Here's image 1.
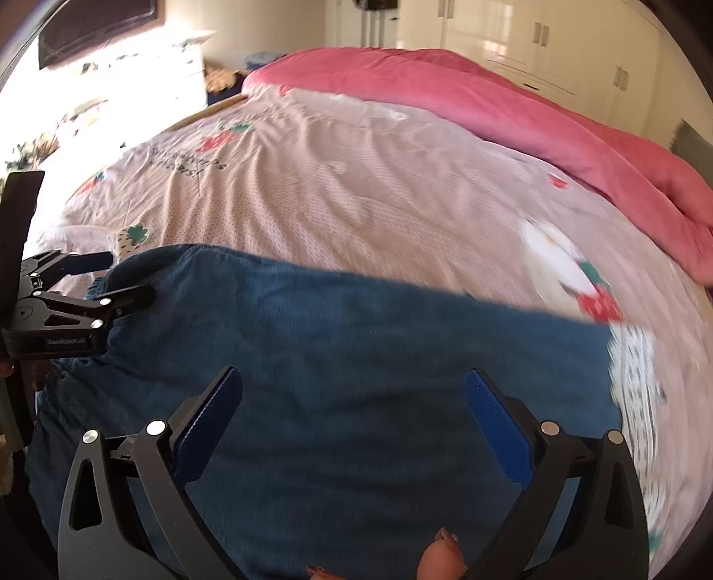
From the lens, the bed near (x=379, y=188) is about 10.8 inches away.
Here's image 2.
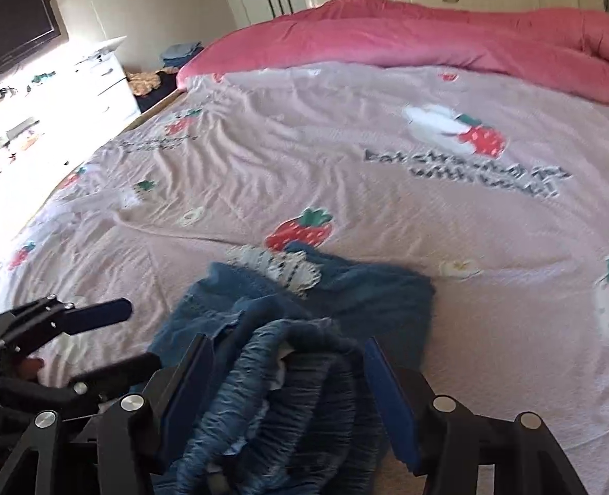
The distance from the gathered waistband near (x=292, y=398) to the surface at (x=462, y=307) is 5.5 inches.
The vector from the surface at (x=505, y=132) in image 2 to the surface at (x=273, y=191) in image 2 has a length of 12.8 inches.
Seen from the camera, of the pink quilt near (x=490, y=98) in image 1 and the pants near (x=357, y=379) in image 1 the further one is the pink quilt.
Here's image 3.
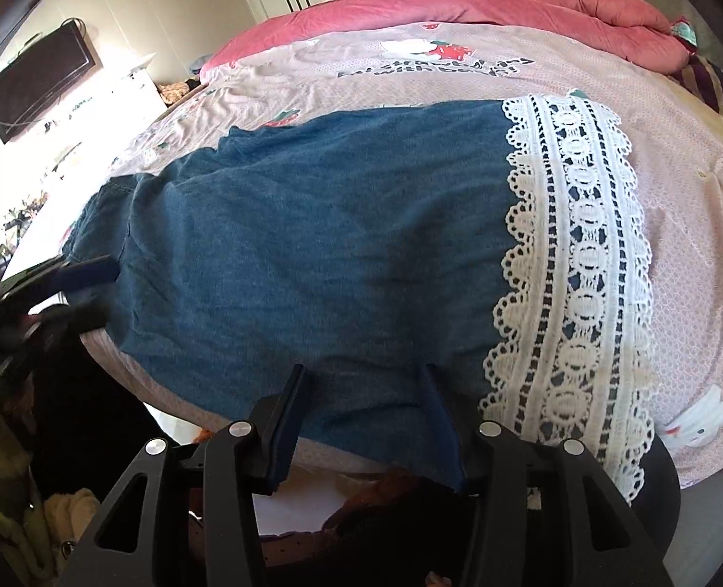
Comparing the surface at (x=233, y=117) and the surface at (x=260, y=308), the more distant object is the surface at (x=233, y=117).
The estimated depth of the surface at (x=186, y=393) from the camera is 4.9 inches.
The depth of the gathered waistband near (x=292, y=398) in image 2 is 5.1 inches.
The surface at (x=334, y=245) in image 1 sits 8.7 inches from the camera.
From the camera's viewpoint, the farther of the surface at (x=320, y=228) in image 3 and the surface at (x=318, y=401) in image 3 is the surface at (x=320, y=228) in image 3.
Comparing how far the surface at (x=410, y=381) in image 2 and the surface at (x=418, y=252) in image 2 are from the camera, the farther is the surface at (x=418, y=252) in image 2.
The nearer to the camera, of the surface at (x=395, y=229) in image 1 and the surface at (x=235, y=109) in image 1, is the surface at (x=395, y=229) in image 1.
